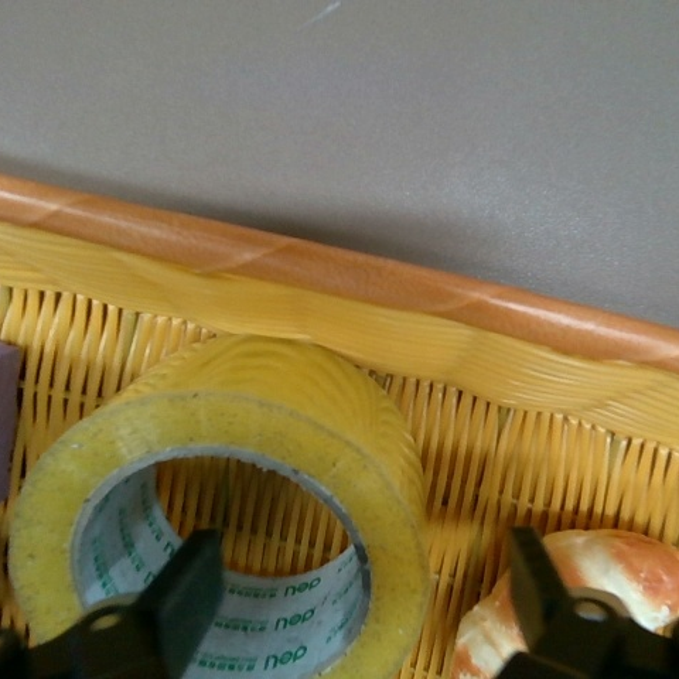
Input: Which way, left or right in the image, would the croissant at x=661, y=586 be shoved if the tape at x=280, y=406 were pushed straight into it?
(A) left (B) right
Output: B
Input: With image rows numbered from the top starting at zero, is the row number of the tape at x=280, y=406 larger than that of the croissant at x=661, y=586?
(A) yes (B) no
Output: B
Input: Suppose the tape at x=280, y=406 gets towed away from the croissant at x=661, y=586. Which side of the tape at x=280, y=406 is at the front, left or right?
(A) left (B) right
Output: A
